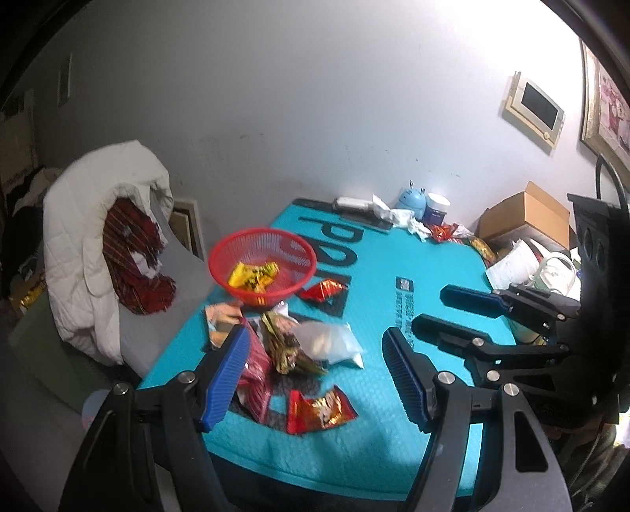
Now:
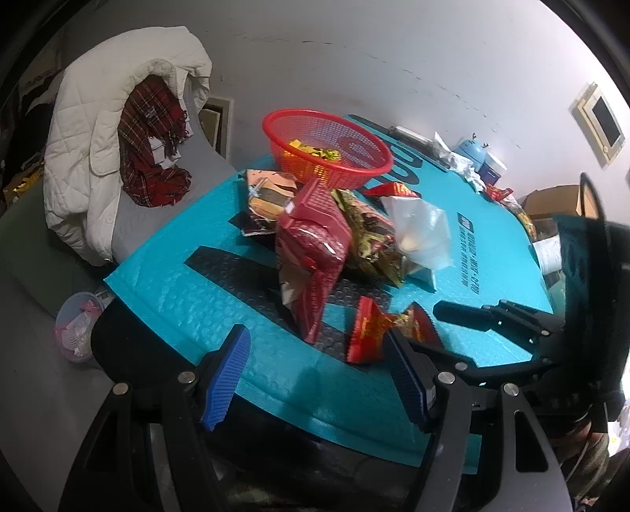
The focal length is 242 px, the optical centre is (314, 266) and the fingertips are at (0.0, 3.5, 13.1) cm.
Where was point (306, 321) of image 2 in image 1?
[254, 412]
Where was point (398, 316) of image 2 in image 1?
[317, 400]
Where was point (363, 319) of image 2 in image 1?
[294, 404]
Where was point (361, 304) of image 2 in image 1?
[291, 395]
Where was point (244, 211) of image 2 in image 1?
[208, 343]
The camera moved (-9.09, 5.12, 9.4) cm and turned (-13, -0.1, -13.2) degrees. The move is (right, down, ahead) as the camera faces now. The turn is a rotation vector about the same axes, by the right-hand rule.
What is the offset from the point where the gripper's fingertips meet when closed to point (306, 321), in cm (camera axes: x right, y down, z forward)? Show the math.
Same point in image 1: (254, 412)
Lens distortion: too large to triangulate
Depth ~ 16.7 cm
Right of the camera = (x - centre x) * depth / focal length = (306 - 314) * 16.7 / 242 = -0.6 cm
Down from the camera = (y - centre y) * depth / focal length = (321 - 266) * 16.7 / 242 = 3.8 cm
From the fingertips = (right, down, depth) - fingertips = (-0.6, 3.8, 16.7) - (0.0, 3.5, 13.1) = (-0.6, 0.3, 3.6) cm
Between the fingers? no
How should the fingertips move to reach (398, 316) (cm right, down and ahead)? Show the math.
Same point in image 1: (317, 400)
Lens distortion: too large to triangulate
Depth ~ 18.1 cm
Right of the camera ~ 6.7 cm
Down from the camera ~ 3.9 cm
From the fingertips = (right, down, depth) - fingertips = (6.7, 3.9, 18.1) - (0.0, 3.5, 13.1) = (6.7, 0.4, 5.0) cm
Between the fingers? no
